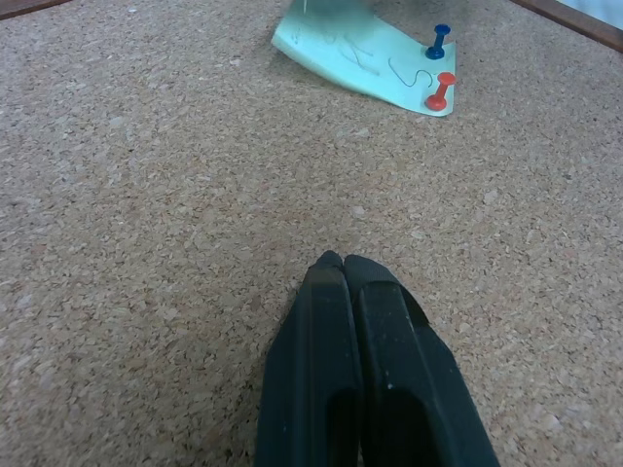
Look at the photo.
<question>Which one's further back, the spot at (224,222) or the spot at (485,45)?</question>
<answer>spot at (485,45)</answer>
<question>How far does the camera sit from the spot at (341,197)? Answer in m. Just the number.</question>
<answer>0.122</answer>
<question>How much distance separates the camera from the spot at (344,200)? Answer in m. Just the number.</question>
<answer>0.122</answer>
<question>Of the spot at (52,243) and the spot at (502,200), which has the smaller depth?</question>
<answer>spot at (52,243)</answer>
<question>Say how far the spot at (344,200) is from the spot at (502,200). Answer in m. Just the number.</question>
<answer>0.055</answer>
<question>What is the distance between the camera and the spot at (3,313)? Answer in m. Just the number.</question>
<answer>0.092</answer>
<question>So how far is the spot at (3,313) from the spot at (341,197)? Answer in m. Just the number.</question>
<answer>0.095</answer>
